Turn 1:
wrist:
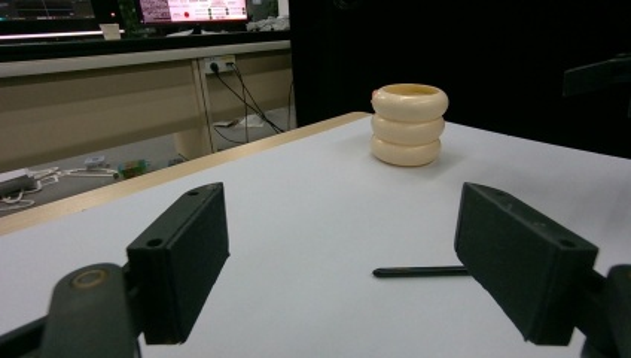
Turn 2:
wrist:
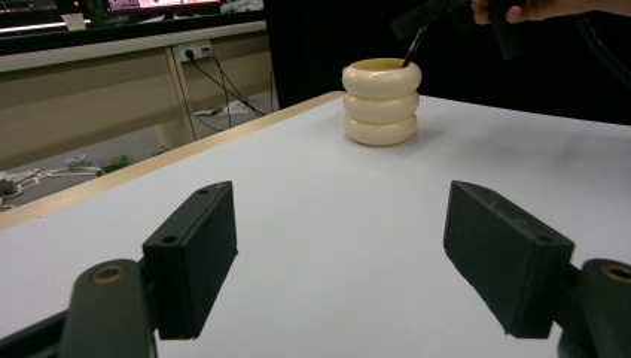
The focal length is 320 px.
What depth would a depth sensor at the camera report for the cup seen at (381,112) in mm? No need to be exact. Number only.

410

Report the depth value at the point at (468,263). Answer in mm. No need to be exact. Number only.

93

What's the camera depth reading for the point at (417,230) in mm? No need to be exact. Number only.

291

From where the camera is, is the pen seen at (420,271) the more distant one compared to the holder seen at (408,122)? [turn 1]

No

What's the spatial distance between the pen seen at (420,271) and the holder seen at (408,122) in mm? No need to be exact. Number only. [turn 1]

220

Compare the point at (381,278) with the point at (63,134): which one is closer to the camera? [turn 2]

point at (381,278)

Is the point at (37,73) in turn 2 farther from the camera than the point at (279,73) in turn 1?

No

